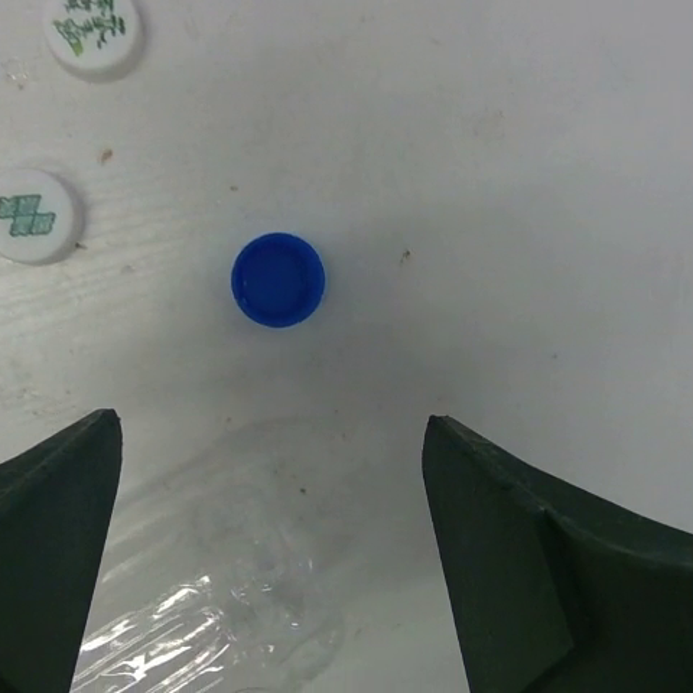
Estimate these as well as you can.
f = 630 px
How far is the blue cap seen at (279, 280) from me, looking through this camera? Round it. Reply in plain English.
It's 8 inches away.

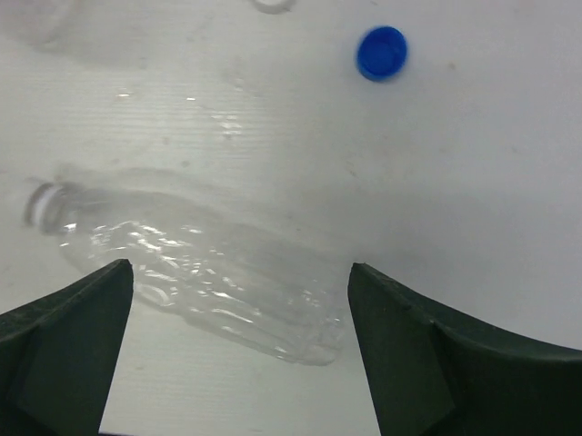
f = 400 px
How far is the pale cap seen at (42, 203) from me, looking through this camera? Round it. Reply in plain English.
It's 11 inches away.

